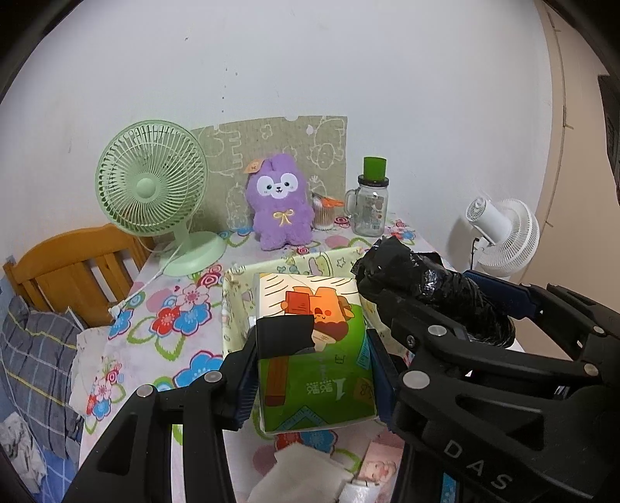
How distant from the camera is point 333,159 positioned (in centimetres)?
56.6

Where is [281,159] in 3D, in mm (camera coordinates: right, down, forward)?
(-74, -263, 516)

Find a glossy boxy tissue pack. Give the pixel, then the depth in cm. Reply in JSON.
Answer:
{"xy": [312, 348], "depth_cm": 9.1}

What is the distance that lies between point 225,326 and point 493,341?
0.738 ft

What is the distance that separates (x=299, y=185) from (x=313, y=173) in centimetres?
9.7

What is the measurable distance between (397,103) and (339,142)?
0.208 meters

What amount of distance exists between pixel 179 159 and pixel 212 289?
241 millimetres

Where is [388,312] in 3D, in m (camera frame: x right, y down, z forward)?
(0.036, 0.020, 0.107)

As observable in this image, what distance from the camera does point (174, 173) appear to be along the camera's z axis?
0.314m

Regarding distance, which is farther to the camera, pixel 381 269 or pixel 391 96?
pixel 391 96

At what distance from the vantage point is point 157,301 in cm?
38.9

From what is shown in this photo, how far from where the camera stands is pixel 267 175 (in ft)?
1.620

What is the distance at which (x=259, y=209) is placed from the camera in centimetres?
49.7

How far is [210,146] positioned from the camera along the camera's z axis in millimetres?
478

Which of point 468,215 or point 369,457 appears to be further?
point 468,215

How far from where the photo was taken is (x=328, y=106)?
18.94 inches

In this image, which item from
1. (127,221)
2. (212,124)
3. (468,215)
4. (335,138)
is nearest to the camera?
(127,221)

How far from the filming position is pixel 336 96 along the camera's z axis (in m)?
0.468
